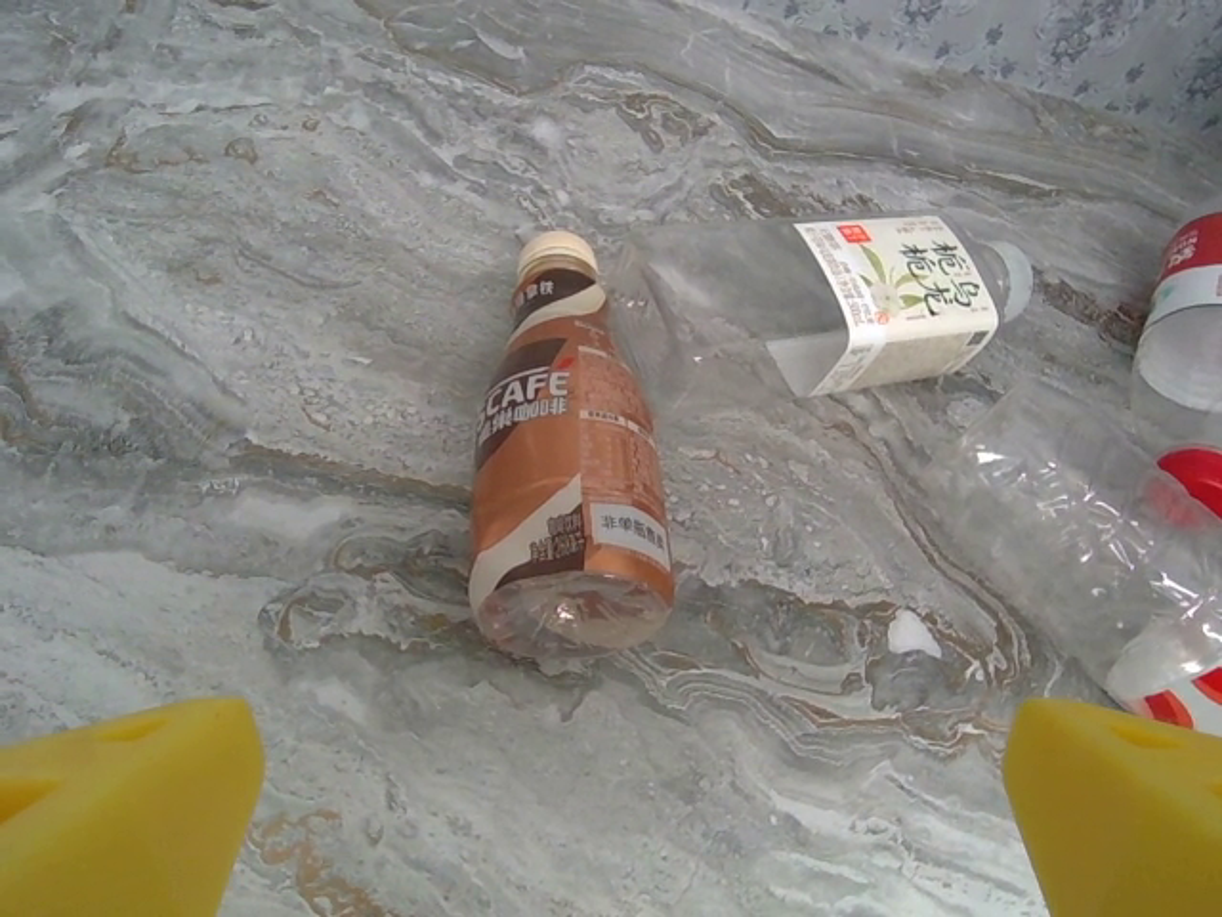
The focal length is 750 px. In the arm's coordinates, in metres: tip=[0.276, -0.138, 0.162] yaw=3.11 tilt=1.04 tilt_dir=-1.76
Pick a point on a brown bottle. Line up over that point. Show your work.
Brown bottle: pixel (569, 488)
Spot straight below the gripper: (500, 852)
Error right in the image ~ 0.004 m
Error up in the image ~ 0.085 m
Image right, in the arm's axes = (cos(yaw), sin(yaw)) = (cos(3.11), sin(3.11)) = (-1.000, 0.032)
Image up, in the arm's axes = (-sin(yaw), cos(yaw)) = (-0.032, -1.000)
Move = error right * image right + error up * image up = 0.004 * (-1.000, 0.032) + 0.085 * (-0.032, -1.000) = (-0.007, -0.085) m
Goal = tip + move = (0.276, -0.138) + (-0.007, -0.085) = (0.269, -0.223) m
Distance to move = sqrt((-0.007)**2 + (-0.085)**2) = 0.085 m
Lined up before the move (within 0.02 m)? 0.085 >= 0.02, so no
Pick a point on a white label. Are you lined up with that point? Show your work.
White label: pixel (860, 306)
Spot straight below the gripper: (500, 852)
Error right in the image ~ 0.116 m
Error up in the image ~ 0.186 m
Image right, in the arm's axes = (cos(yaw), sin(yaw)) = (cos(3.11), sin(3.11)) = (-1.000, 0.032)
Image up, in the arm's axes = (-sin(yaw), cos(yaw)) = (-0.032, -1.000)
Move = error right * image right + error up * image up = 0.116 * (-1.000, 0.032) + 0.186 * (-0.032, -1.000) = (-0.122, -0.182) m
Goal = tip + move = (0.276, -0.138) + (-0.122, -0.182) = (0.154, -0.320) m
Distance to move = sqrt((-0.122)**2 + (-0.182)**2) = 0.219 m
Lined up (within 0.02 m)? 0.219 >= 0.02, so no
